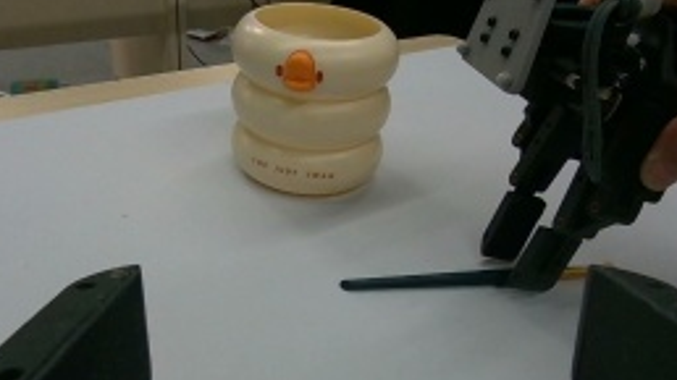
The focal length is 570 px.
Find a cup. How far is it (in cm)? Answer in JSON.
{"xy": [316, 51], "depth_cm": 31.1}
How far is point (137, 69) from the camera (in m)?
1.819
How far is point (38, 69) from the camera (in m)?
1.949
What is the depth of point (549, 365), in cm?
27.0
